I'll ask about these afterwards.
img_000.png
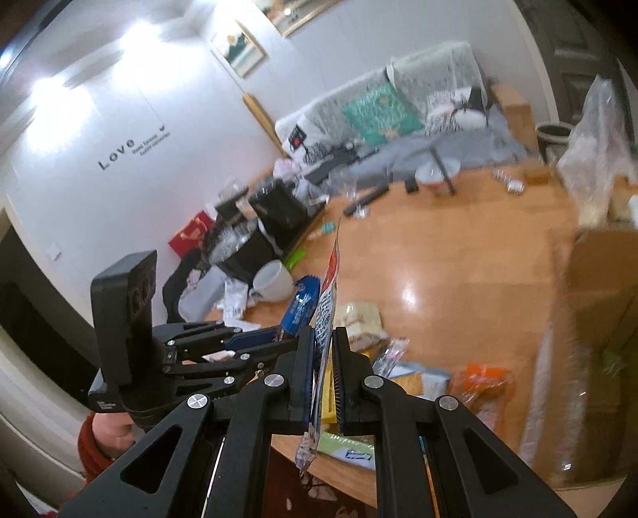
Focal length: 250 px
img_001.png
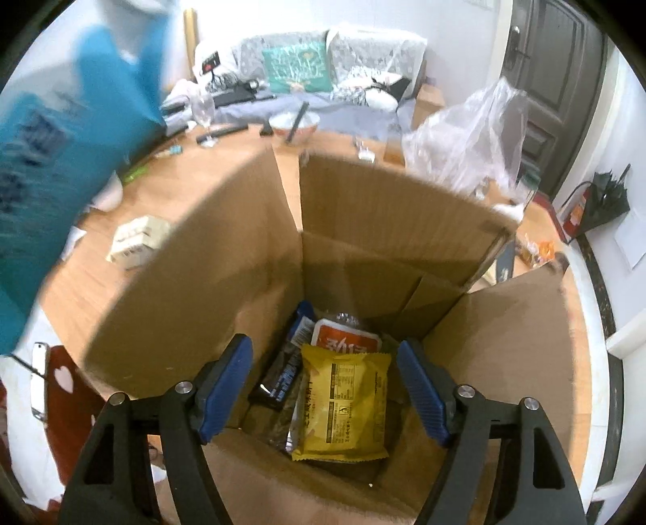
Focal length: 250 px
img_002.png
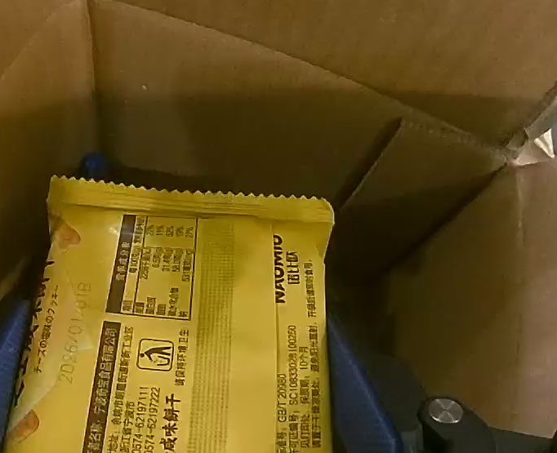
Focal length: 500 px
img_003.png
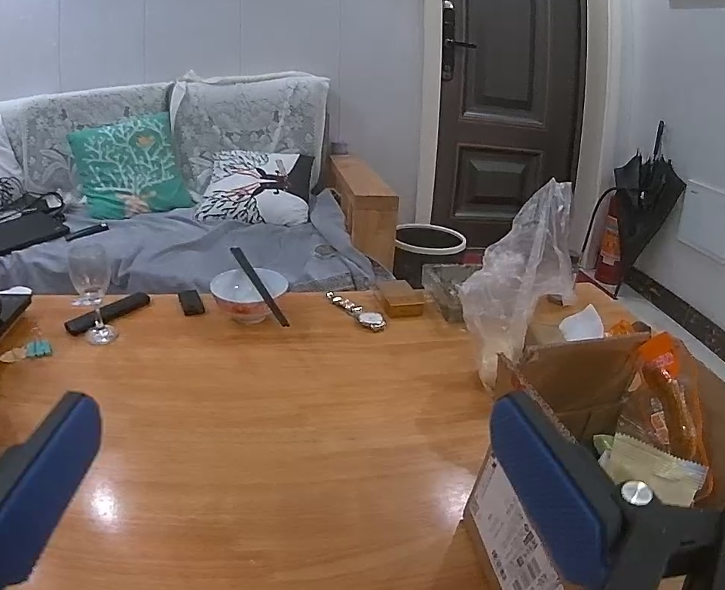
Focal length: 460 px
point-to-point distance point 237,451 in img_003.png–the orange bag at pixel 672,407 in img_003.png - 16 inches
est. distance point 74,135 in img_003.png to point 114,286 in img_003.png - 28 inches
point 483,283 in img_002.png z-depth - 5 inches
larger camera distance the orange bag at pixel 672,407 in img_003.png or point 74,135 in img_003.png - point 74,135 in img_003.png
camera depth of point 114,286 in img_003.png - 44 inches
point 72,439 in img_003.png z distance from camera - 3 inches
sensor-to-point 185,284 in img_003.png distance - 44 inches
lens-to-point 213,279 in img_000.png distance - 48 inches
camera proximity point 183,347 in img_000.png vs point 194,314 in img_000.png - point 183,347 in img_000.png
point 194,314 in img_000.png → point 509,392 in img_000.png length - 48 inches
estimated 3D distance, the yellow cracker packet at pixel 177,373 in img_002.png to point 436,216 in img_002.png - 4 inches
